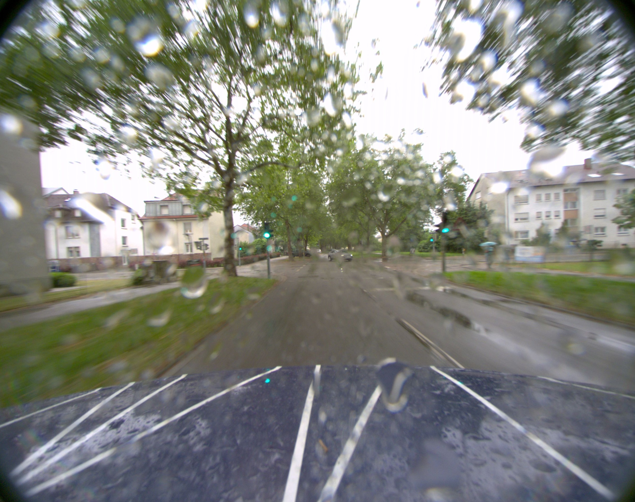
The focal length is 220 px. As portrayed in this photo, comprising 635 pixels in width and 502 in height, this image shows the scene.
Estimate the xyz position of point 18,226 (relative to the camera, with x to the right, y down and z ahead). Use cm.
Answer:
(-1482, -132, 1101)

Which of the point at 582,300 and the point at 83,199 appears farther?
the point at 83,199

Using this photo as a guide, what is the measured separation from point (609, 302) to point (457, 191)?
2833cm

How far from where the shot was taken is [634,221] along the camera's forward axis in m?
28.5

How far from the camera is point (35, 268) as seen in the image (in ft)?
38.0

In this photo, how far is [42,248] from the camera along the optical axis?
39.1ft

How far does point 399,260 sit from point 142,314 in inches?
1111

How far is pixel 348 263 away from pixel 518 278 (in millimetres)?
16893

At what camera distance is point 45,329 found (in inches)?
208

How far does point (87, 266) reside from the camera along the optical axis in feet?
102

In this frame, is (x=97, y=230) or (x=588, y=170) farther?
(x=588, y=170)

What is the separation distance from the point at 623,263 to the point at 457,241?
72.1ft

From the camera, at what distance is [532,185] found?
3441 centimetres

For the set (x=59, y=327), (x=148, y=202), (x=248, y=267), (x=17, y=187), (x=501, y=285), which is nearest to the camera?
(x=59, y=327)

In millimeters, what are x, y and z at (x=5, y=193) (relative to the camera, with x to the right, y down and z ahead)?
(-14877, -2858, 10577)

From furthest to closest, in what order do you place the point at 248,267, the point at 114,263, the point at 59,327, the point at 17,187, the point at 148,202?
1. the point at 114,263
2. the point at 148,202
3. the point at 248,267
4. the point at 17,187
5. the point at 59,327

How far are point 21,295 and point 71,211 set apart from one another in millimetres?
33290

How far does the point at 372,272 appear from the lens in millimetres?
15813

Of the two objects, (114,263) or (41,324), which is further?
(114,263)

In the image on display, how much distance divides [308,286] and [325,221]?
132 ft

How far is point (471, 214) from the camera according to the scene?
120ft

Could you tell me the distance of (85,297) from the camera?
10.4 meters

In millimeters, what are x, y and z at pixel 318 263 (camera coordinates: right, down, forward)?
(-63, 1242, 28357)
